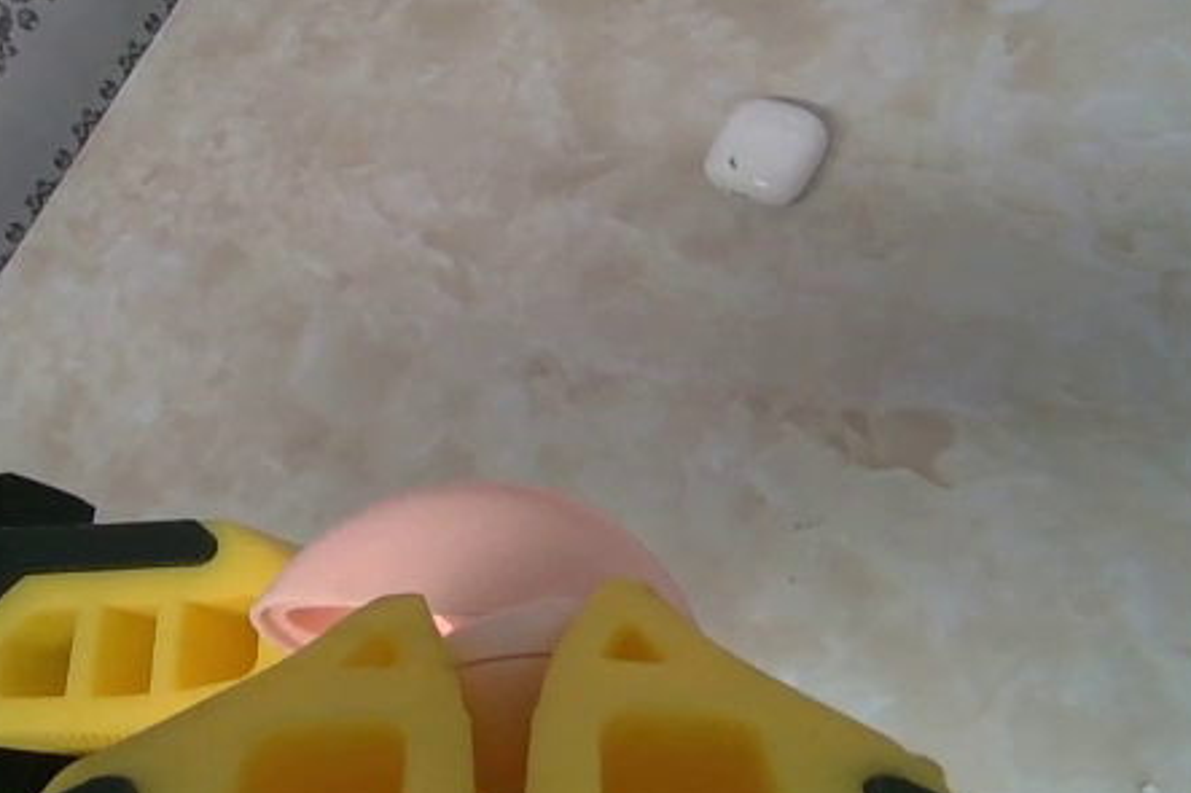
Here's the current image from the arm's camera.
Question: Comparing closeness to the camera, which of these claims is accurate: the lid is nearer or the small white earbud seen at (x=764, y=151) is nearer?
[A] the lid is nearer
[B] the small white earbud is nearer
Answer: A

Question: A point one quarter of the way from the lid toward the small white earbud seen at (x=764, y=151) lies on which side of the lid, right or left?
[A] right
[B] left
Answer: A

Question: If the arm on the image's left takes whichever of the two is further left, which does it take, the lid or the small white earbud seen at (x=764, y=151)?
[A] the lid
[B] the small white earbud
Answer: A

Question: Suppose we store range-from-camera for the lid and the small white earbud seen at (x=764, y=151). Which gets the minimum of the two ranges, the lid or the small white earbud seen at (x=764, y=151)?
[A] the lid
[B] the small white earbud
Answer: A

